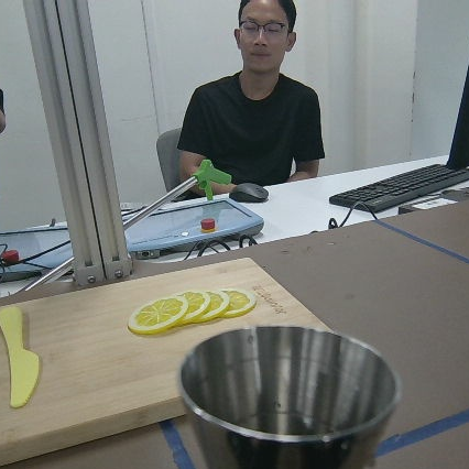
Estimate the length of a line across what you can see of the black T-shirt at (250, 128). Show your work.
Actual size ≈ 47.3 cm
Edges: (183, 127), (321, 131)
Apparent size = √((321 - 183)² + (131 - 127)²) = 138 px
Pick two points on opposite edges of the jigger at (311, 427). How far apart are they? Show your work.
Actual size ≈ 3.9 cm
Edges: (194, 427), (383, 427)
Apparent size = 383 - 194 = 189 px
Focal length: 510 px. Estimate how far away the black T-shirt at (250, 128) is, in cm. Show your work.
Depth = focal length · actual size / apparent size = 510 · 47.3 / 138 = 174.8 cm
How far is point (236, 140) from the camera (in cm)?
172.2
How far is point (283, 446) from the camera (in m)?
0.098
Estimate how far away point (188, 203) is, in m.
1.234
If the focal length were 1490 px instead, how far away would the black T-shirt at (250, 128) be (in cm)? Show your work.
Depth = focal length · actual size / apparent size = 1490 · 47.3 / 138 = 510.7 cm
